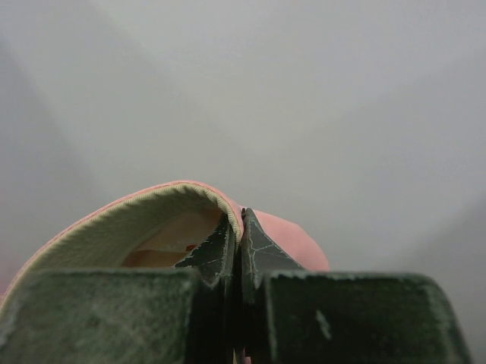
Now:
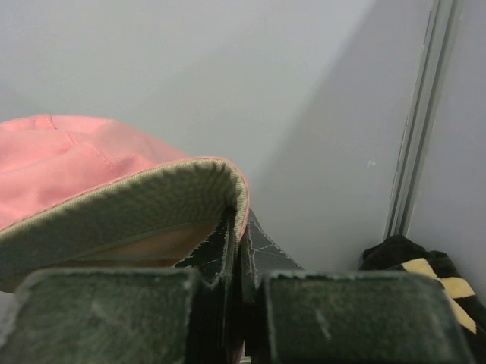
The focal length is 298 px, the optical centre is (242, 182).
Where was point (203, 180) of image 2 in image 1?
moved
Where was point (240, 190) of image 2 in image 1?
moved
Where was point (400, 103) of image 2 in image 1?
out of view
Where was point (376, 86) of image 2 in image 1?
out of view
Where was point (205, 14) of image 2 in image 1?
[433, 38]
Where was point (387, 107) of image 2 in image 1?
out of view
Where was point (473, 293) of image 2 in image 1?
out of view
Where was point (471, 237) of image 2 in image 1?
out of view
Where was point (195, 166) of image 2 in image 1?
moved
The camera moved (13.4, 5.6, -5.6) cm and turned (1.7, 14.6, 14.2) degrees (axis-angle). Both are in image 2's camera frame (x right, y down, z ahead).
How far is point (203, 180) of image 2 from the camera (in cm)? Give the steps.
Same point in image 1: it moved, so can't triangulate
Depth ≈ 11.5 cm
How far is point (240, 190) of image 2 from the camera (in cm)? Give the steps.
Same point in image 1: it moved, so can't triangulate
Depth ≈ 10.8 cm
